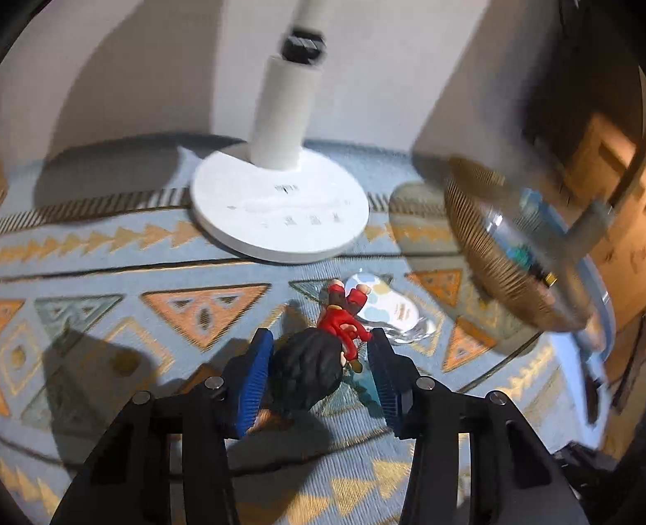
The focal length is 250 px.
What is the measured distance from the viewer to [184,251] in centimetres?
15.1

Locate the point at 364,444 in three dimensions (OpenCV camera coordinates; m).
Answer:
(0.023, 0.098, 0.110)

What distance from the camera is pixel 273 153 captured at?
0.20m

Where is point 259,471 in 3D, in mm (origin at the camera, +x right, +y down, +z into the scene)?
(-30, 99, 88)

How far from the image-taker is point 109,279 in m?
0.12

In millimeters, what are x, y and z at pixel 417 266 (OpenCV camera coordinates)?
(84, 3, 214)

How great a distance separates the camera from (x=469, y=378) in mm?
156

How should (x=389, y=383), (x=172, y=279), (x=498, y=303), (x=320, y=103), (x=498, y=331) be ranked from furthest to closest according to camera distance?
1. (x=320, y=103)
2. (x=498, y=303)
3. (x=498, y=331)
4. (x=172, y=279)
5. (x=389, y=383)

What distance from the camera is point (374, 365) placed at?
0.10 m

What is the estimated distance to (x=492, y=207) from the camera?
31.4 centimetres

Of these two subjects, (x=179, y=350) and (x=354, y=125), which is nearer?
(x=179, y=350)

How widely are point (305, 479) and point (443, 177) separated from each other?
41.7cm

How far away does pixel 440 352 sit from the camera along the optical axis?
0.537ft

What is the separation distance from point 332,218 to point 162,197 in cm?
14.1

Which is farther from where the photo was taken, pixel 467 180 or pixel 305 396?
pixel 467 180

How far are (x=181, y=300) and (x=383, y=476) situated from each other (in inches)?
6.05

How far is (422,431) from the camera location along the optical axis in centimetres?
5.7

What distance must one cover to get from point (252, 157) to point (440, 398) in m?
0.22

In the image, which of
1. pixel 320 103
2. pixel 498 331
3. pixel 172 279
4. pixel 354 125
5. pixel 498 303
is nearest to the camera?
pixel 172 279

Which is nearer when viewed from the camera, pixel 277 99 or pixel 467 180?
pixel 277 99

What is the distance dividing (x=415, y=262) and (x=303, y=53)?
0.650ft

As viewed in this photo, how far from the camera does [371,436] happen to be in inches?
4.51

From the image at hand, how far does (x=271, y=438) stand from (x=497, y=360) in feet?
0.64
